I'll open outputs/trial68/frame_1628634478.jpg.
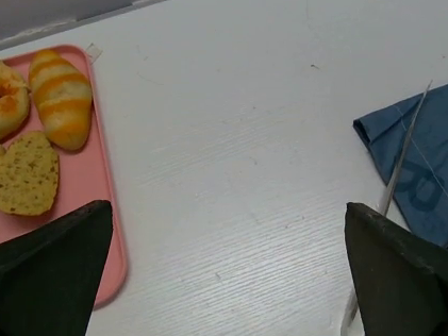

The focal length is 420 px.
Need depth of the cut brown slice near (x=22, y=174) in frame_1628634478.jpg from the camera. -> Roughly 16.1in.
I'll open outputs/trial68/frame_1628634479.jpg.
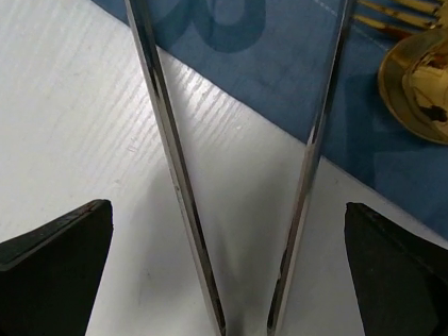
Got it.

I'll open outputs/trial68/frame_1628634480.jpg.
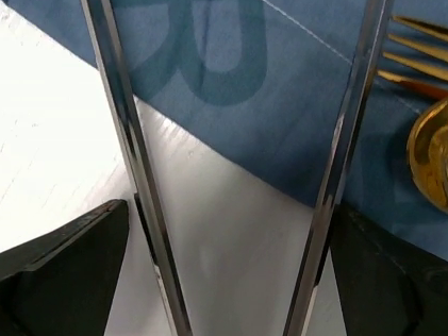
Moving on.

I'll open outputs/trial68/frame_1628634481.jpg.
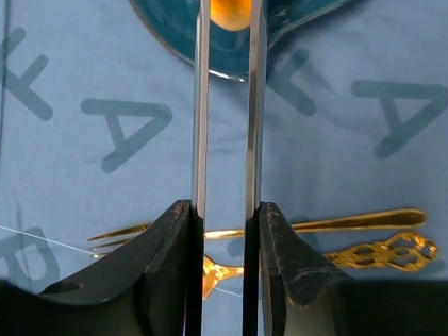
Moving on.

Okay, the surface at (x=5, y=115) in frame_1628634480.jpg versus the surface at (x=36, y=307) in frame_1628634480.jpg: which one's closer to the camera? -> The surface at (x=36, y=307) in frame_1628634480.jpg.
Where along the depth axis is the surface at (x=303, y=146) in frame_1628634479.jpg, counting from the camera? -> Roughly 7.0in.
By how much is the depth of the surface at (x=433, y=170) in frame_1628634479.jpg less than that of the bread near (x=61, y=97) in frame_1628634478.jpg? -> 10.5in.
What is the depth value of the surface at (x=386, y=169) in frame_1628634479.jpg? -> Roughly 6.8in.
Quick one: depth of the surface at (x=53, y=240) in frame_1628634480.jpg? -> Roughly 4.2in.
